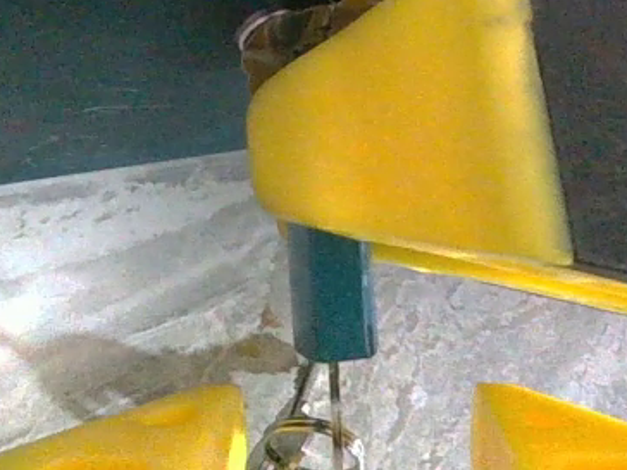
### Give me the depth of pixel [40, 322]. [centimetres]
10.4

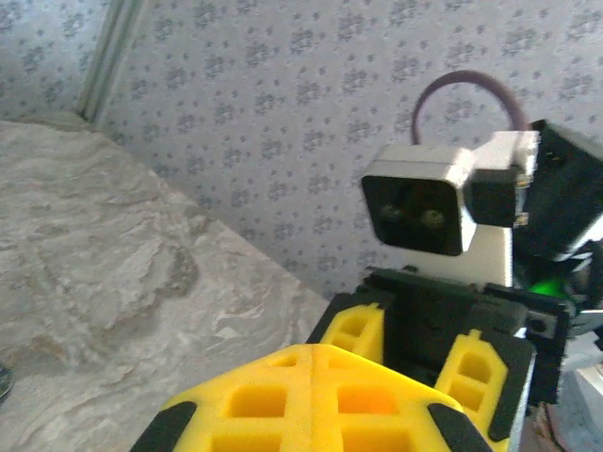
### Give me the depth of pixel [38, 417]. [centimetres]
34.4

